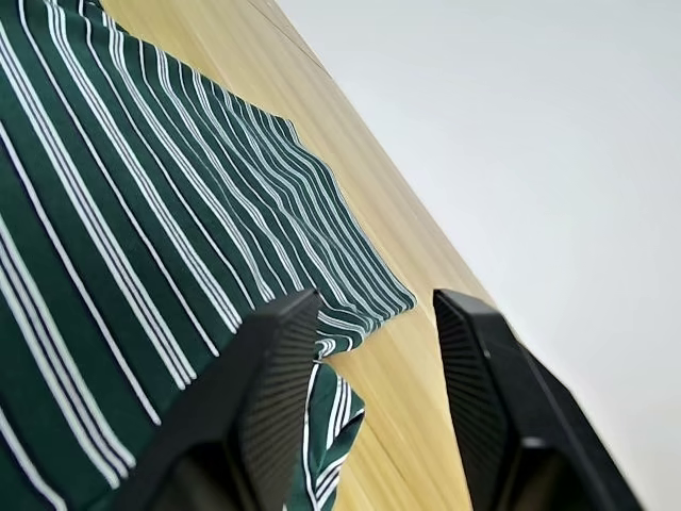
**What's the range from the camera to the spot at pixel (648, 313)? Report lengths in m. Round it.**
0.59m

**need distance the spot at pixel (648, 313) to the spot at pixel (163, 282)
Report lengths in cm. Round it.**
78cm

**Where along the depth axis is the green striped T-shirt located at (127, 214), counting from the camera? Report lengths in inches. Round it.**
6in

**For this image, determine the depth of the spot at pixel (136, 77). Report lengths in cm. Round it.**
24cm

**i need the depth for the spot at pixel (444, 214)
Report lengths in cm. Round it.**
69cm

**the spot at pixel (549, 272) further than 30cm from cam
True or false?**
true

